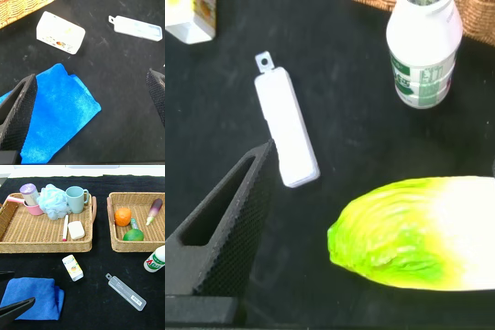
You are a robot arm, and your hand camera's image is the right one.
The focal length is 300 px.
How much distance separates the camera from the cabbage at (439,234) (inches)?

8 in.

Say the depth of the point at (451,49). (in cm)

19 cm.

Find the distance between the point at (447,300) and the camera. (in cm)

25 cm.

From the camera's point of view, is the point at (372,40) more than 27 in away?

Nope.

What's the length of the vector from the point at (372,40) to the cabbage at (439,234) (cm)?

21 cm.

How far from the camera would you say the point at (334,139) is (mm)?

303 mm.

